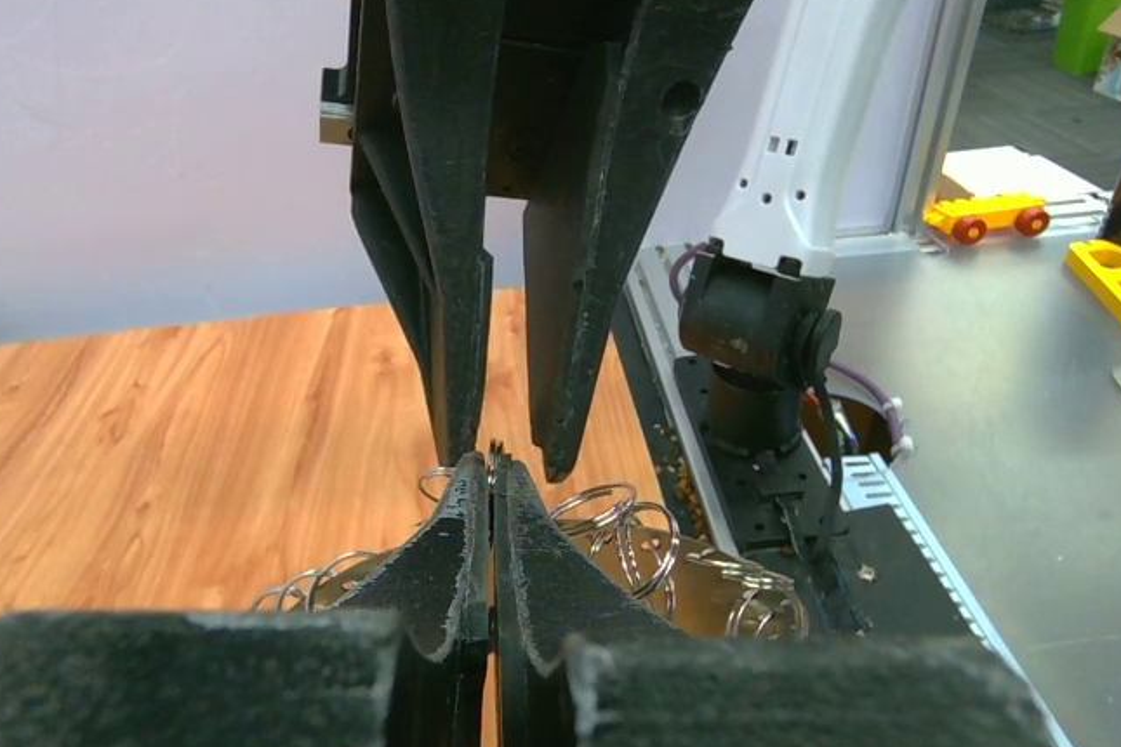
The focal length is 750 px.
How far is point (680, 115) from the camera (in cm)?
14.0
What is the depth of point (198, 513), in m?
0.54
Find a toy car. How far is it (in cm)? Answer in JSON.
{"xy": [967, 216], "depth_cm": 72.9}
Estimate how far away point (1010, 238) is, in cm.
73.5
